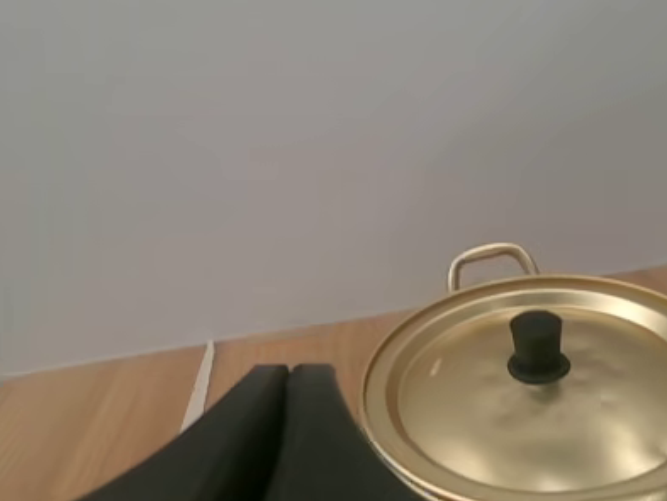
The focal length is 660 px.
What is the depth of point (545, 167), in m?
0.48
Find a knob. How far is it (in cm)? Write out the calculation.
Position in the image: (538, 362)
Endpoints: (538, 311), (538, 382)
Span in pixels = 382 − 311 = 71 px
Actual span ≈ 3.2 cm
Depth = focal length × actual span ÷ span in pixels = 660 × 3.2 ÷ 71 = 29.7 cm
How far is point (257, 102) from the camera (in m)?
0.46
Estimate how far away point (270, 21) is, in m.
0.43
